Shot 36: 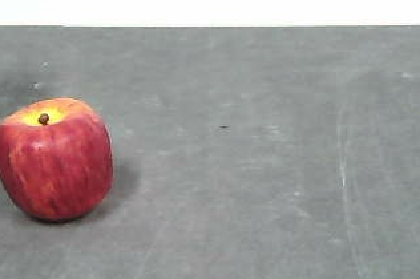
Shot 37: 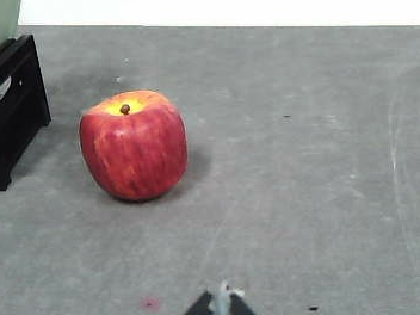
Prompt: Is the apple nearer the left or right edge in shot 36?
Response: left

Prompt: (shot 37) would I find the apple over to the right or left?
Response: left

